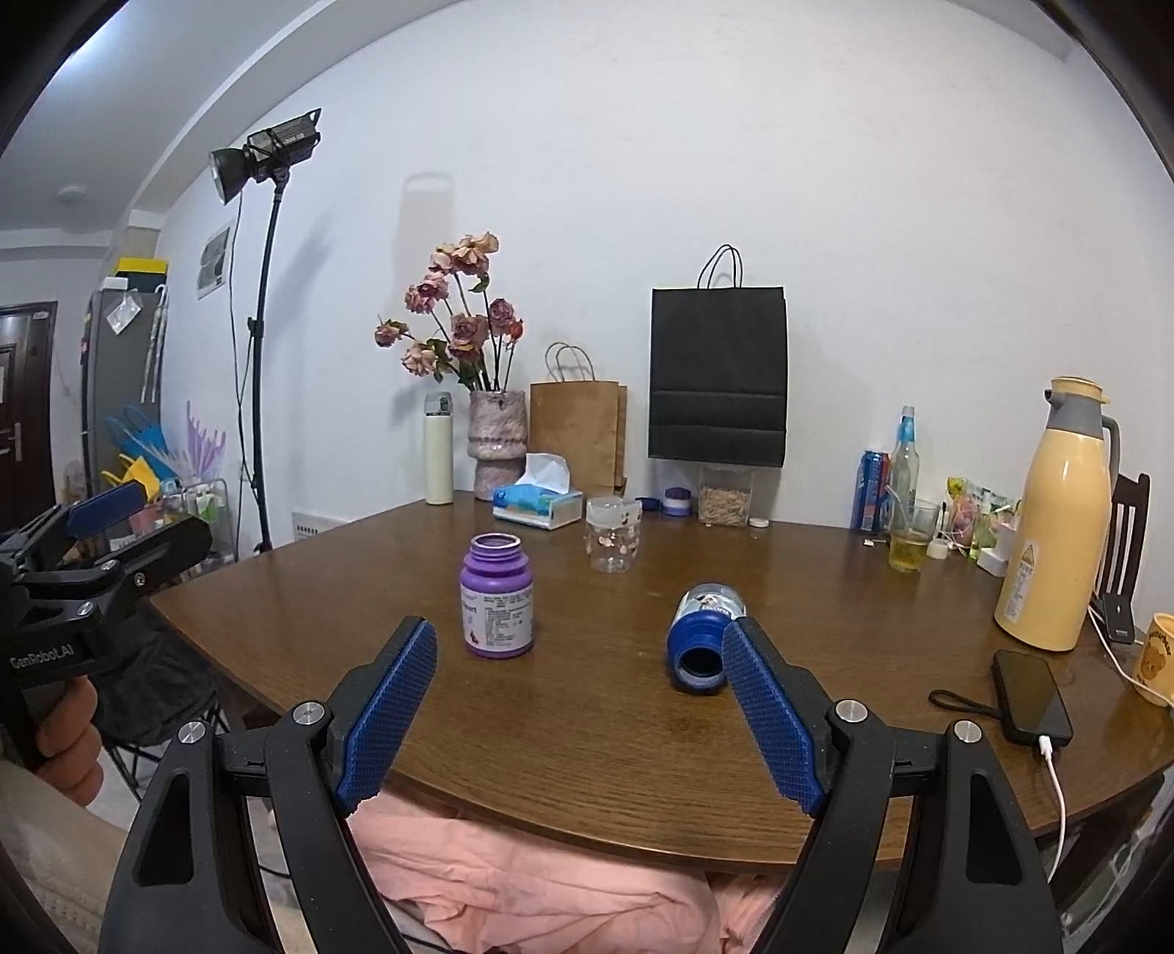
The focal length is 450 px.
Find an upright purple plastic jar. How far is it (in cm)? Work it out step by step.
Position in the image: (497, 595)
Opposite edges: (460, 596), (533, 594)
Apparent size = √((533 - 460)² + (596 - 594)²) = 73 px
True size ≈ 6.1 cm
Depth = focal length · true size / apparent size = 450 · 6.1 / 73 = 37.6 cm
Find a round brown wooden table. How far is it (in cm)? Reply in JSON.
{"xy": [587, 734], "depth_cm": 27.9}
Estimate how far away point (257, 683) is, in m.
0.280
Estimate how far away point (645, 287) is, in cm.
87.9
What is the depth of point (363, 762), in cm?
6.7
